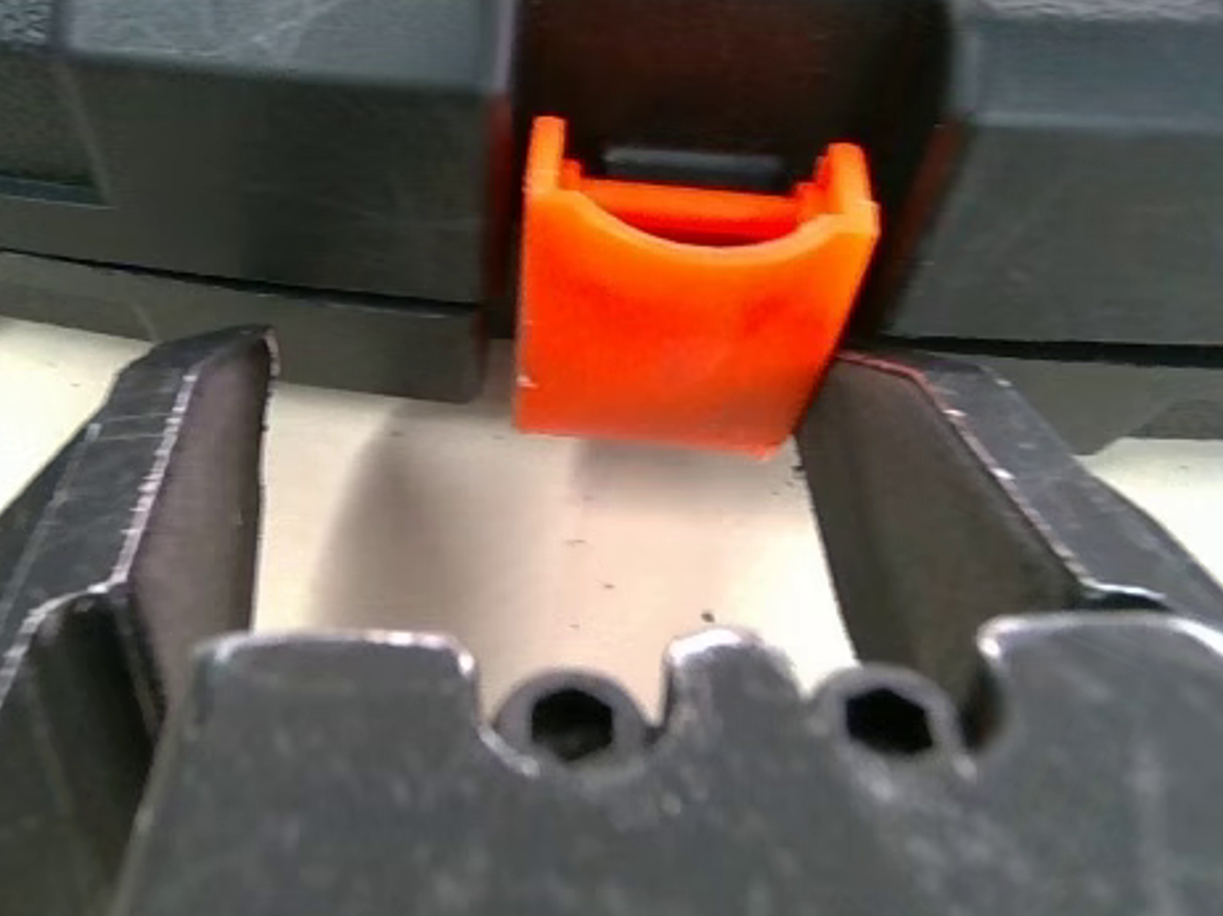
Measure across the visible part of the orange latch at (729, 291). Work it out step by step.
Physical span ≈ 2.9 cm
Edges: (519, 273), (854, 303)
Apparent span = √((854 - 519)² + (303 - 273)²) = 336 px
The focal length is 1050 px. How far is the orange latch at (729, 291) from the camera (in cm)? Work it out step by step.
Distance from the camera = focal length × physical span / apparent span = 1050 × 2.9 / 336 = 9.1 cm
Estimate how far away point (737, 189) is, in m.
0.096
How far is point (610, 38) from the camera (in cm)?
9.0
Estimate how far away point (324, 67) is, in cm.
8.6
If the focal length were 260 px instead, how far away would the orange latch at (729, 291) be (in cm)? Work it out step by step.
Distance from the camera = focal length × physical span / apparent span = 260 × 2.9 / 336 = 2.2 cm
